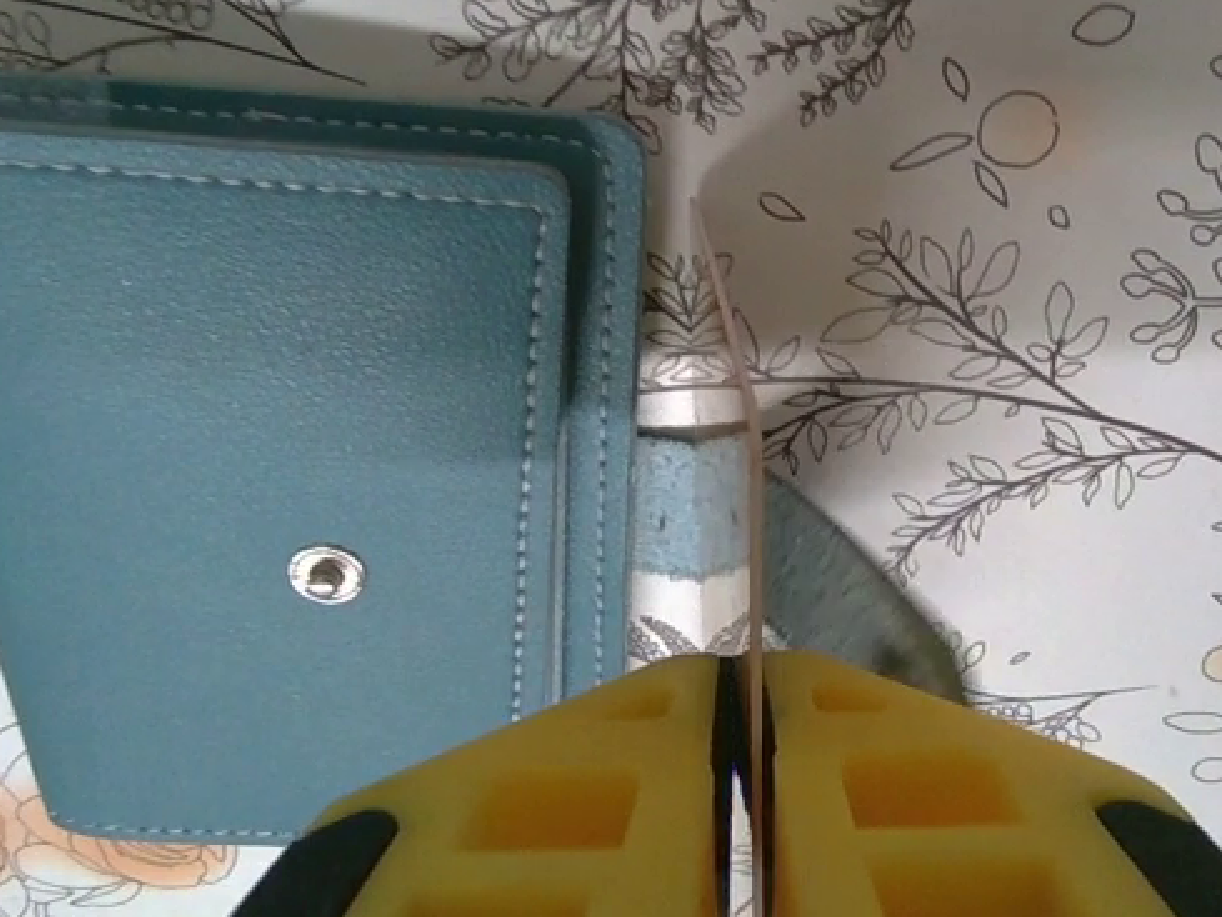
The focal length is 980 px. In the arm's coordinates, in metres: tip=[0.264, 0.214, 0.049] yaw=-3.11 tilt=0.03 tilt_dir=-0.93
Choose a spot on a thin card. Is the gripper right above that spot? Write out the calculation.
Thin card: pixel (723, 448)
Spot straight below the gripper: (741, 481)
Offset right in the picture: about -0.003 m
Offset up in the picture: about 0.005 m
Picture right, in the arm's axes = (cos(yaw), sin(yaw)) = (cos(-3.11), sin(-3.11)) = (-1.000, -0.032)
Picture up, in the arm's axes = (-sin(yaw), cos(yaw)) = (0.032, -1.000)
Move = offset right * picture right + offset up * picture up = -0.003 * (-1.000, -0.032) + 0.005 * (0.032, -1.000) = (0.003, -0.005) m
Goal = tip + move = (0.264, 0.214) + (0.003, -0.005) = (0.267, 0.209) m
Distance to move = sqrt(0.003^2 + (-0.005)^2) = 0.006 m
Lined up (within 0.02 m)? 0.006 < 0.02, so yes
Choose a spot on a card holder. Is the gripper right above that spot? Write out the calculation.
Card holder: pixel (276, 478)
Spot straight below the gripper: (741, 481)
Offset right in the picture: about -0.054 m
Offset up in the picture: about 0.011 m
Picture right, in the arm's axes = (cos(yaw), sin(yaw)) = (cos(-3.11), sin(-3.11)) = (-1.000, -0.032)
Picture up, in the arm's axes = (-sin(yaw), cos(yaw)) = (0.032, -1.000)
Move = offset right * picture right + offset up * picture up = -0.054 * (-1.000, -0.032) + 0.011 * (0.032, -1.000) = (0.054, -0.009) m
Goal = tip + move = (0.264, 0.214) + (0.054, -0.009) = (0.318, 0.205) m
Distance to move = sqrt(0.054^2 + (-0.009)^2) = 0.055 m
Lined up (within 0.02 m)? 0.055 >= 0.02, so no
